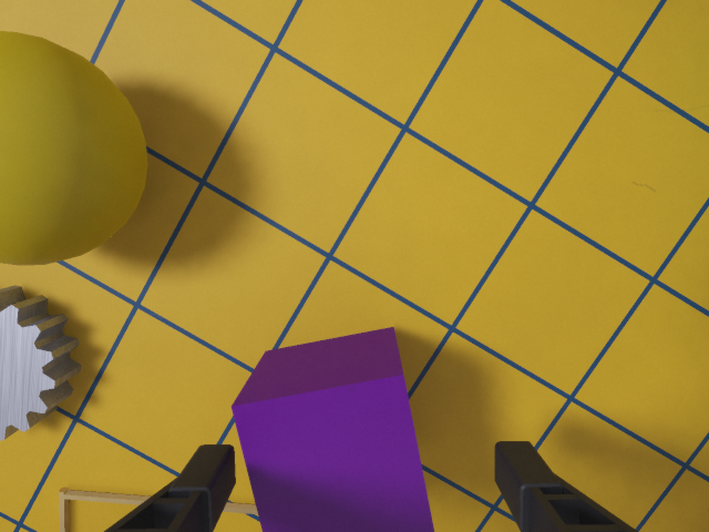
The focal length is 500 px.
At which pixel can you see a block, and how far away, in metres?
(332, 438), 0.123 metres

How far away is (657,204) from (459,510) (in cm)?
11.8

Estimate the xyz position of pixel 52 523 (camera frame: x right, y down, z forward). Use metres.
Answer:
(-0.105, 0.090, 0.175)

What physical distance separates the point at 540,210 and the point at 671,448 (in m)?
0.09

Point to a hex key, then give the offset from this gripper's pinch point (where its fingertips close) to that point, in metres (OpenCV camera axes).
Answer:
(124, 500), offset (-0.080, 0.028, 0.039)

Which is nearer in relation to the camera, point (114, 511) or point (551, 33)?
point (551, 33)

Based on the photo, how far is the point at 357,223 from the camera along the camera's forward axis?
0.16 metres

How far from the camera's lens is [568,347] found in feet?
0.53

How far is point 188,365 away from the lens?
16.6 centimetres

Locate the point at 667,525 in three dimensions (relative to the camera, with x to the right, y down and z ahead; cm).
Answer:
(10.6, 8.8, 17.0)

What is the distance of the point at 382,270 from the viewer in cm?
15.9

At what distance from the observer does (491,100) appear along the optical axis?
151 millimetres

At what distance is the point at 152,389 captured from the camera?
0.17 m

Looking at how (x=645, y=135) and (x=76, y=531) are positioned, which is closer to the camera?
(x=645, y=135)

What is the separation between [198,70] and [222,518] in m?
0.15

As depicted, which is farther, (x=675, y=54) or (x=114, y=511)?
(x=114, y=511)

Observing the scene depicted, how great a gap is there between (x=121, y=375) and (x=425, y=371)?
100 mm

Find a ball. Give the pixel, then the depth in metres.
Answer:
(62, 153), 0.109 metres

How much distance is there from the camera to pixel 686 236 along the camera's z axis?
0.16 m

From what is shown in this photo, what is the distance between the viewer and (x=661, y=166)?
0.501ft
